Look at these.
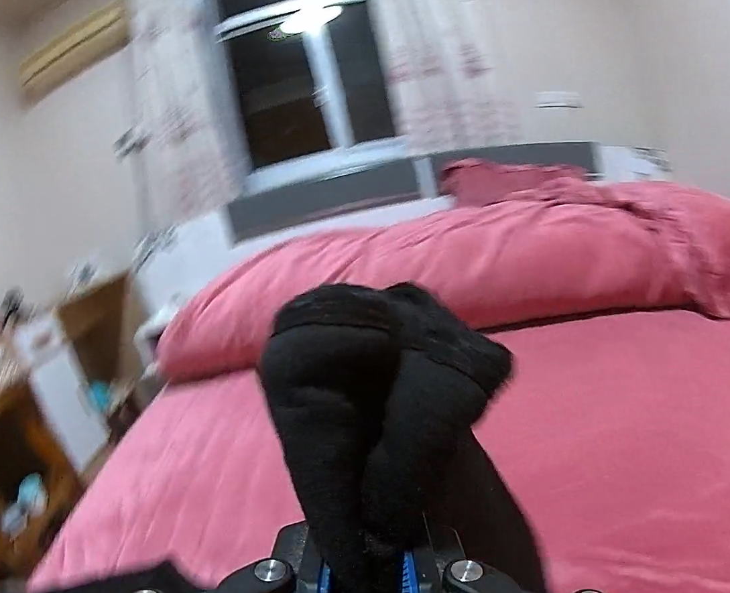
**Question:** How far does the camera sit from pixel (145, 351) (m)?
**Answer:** 1.8 metres

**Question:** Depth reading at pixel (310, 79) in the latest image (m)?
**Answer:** 2.0 metres

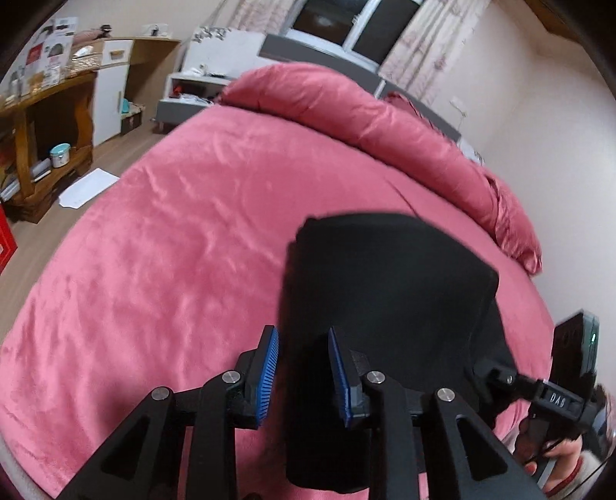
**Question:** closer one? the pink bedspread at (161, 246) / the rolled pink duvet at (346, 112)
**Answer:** the pink bedspread

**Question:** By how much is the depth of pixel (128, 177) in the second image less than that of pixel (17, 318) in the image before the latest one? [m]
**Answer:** 1.2 metres

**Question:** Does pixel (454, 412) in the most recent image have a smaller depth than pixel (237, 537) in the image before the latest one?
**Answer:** yes

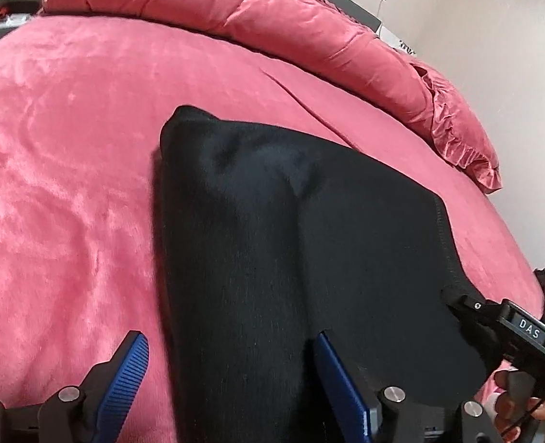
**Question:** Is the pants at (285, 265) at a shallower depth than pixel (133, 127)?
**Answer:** yes

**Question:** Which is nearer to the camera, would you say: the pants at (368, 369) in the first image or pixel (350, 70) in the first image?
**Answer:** the pants at (368, 369) in the first image

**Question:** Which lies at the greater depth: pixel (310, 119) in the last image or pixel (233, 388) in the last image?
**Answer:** pixel (310, 119) in the last image

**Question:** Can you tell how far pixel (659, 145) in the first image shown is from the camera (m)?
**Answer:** 1.9 metres

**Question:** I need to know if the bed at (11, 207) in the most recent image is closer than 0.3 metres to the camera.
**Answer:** yes

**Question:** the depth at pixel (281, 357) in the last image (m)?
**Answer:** 0.1 metres

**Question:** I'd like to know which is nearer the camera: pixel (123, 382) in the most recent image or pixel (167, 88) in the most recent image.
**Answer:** pixel (123, 382) in the most recent image

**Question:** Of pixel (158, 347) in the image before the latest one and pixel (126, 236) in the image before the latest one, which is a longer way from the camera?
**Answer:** pixel (126, 236) in the image before the latest one

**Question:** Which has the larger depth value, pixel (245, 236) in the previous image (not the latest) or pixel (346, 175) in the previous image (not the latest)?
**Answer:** pixel (346, 175) in the previous image (not the latest)

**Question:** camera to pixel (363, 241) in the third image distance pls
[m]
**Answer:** 0.2 metres

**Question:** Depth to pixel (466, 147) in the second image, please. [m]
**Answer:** 1.7 metres

